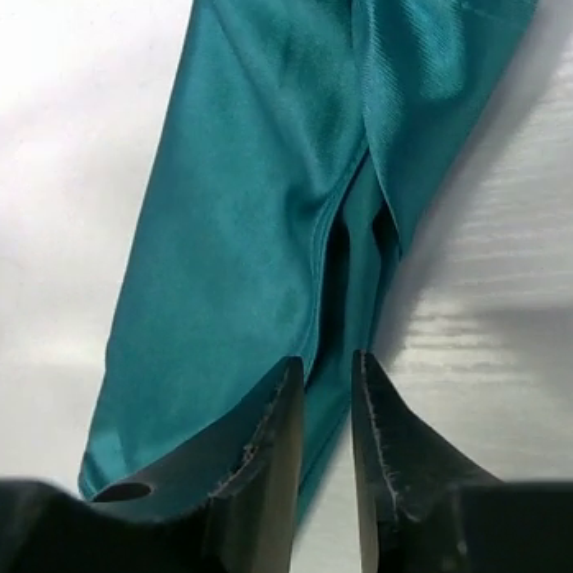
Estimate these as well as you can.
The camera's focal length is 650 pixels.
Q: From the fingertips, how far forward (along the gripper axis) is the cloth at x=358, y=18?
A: Around 6.1 cm forward.
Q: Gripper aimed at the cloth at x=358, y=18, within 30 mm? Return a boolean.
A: False
